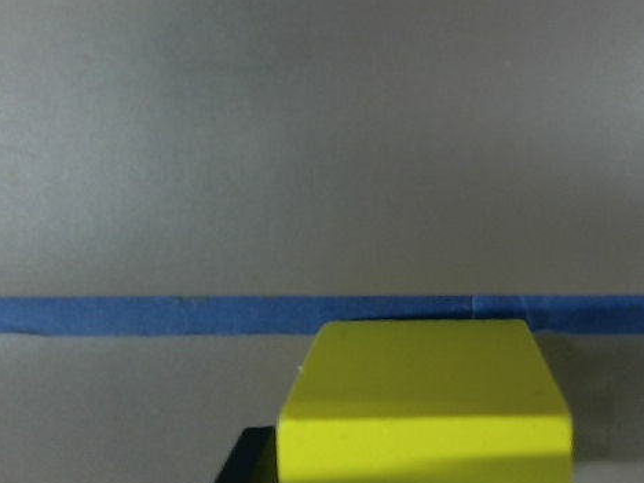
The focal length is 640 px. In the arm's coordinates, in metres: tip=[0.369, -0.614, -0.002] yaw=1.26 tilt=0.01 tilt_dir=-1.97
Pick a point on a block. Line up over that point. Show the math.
Block: pixel (424, 427)
Where the gripper would land: (467, 435)
Error right in the picture ≈ -0.010 m
Error up in the picture ≈ 0.027 m
Picture right, in the arm's axes = (cos(yaw), sin(yaw)) = (cos(1.26), sin(1.26)) = (0.306, 0.952)
Picture up, in the arm's axes = (-sin(yaw), cos(yaw)) = (-0.952, 0.306)
Move = error right × picture right + error up × picture up = -0.010 × (0.306, 0.952) + 0.027 × (-0.952, 0.306) = (-0.029, -0.001) m
Target = tip + move = (0.369, -0.614) + (-0.029, -0.001) = (0.340, -0.615) m
Distance to move = √((-0.029)² + (-0.001)²) = 0.029 m
Lined up before the move (within 0.02 m)? 0.029 ≥ 0.02, so no
